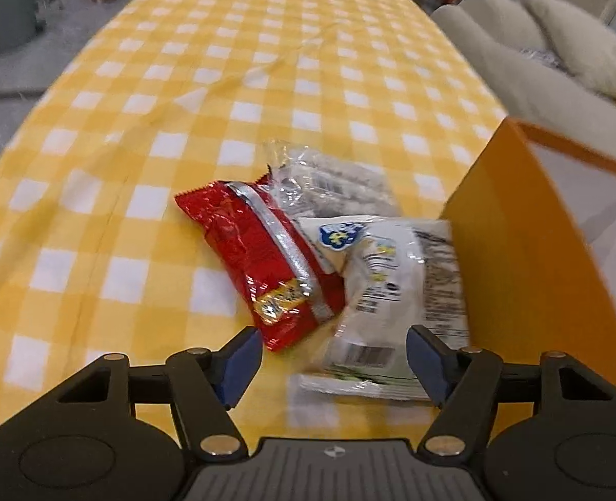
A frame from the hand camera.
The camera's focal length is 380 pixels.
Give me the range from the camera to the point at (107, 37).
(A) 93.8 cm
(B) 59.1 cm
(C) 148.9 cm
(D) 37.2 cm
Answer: (D)
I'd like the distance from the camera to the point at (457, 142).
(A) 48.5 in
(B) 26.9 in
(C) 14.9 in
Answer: (C)
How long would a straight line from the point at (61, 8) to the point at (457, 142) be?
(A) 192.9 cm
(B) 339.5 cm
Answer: (A)
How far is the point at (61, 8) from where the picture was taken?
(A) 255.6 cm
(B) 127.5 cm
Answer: (B)
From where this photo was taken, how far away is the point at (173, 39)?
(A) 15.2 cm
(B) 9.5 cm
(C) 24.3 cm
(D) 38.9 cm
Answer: (D)
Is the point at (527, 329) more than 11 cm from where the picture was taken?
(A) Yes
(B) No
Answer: (A)
